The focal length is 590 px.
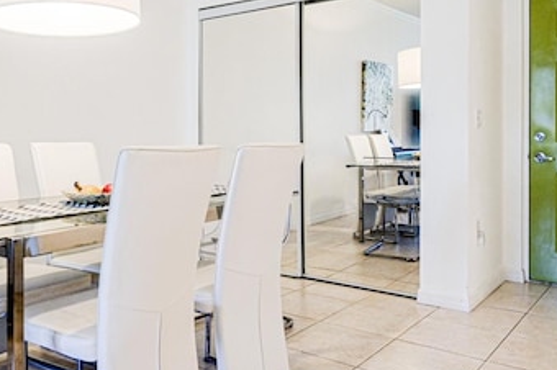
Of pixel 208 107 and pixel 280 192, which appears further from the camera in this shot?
pixel 208 107

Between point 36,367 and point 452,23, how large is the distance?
9.39 feet

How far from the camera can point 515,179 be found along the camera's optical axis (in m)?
4.18

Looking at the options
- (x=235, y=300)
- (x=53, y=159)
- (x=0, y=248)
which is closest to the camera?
(x=0, y=248)

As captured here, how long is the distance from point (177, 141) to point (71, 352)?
3.21m

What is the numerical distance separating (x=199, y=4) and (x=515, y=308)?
10.4 feet

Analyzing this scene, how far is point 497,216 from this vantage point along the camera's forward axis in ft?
13.5

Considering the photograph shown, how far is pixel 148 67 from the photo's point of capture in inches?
176

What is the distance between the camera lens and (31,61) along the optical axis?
3.61 m

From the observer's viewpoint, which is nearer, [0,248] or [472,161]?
[0,248]

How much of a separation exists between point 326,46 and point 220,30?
0.84 metres

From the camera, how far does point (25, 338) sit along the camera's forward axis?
1781 millimetres

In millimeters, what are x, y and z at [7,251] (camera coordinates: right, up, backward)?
(-764, -187, -1610)

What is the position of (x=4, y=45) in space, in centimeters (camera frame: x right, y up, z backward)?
(-163, 83, -346)

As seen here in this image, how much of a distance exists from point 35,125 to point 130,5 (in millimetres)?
1714

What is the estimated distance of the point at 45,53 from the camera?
3697 mm

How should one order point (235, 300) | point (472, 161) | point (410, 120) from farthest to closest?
point (410, 120) > point (472, 161) > point (235, 300)

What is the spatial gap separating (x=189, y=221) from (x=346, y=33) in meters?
3.42

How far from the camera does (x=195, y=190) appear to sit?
1727 mm

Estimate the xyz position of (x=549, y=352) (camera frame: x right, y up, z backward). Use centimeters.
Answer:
(126, -79, -283)

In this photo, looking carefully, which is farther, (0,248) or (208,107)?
(208,107)

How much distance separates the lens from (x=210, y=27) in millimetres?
4712

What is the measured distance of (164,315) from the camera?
1731 millimetres
